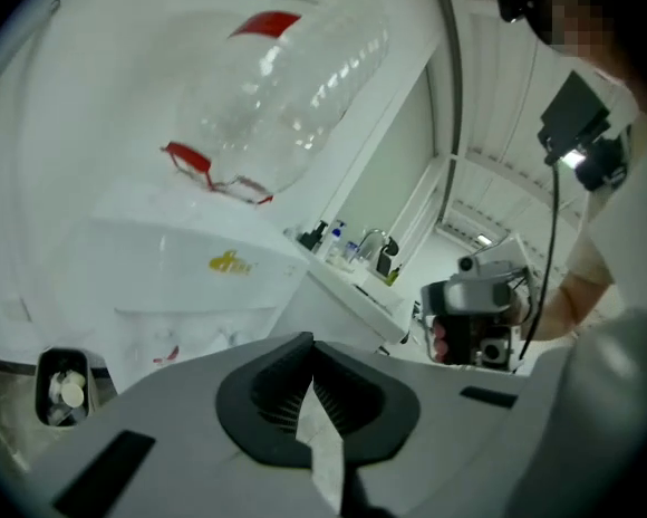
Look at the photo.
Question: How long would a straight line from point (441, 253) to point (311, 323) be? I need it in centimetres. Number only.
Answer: 519.5

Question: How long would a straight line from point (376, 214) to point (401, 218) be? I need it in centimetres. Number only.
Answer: 84.7

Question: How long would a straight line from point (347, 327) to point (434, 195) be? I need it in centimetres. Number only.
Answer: 346.4

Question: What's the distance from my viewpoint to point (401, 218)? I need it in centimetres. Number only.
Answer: 210.4

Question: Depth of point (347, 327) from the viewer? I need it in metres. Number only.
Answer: 0.443

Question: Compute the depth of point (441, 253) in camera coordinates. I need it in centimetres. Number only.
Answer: 438.6

